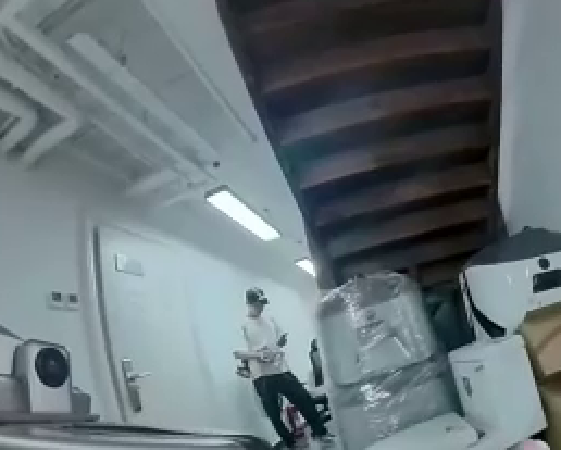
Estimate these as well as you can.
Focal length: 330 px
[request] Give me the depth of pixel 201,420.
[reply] About 2.49 metres.
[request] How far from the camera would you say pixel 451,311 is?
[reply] About 1.86 metres.
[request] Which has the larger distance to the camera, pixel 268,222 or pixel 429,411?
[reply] Pixel 268,222.
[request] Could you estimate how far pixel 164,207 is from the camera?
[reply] About 3.32 metres.
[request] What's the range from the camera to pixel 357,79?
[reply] About 1.76 metres.
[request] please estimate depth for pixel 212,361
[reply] About 3.03 metres.
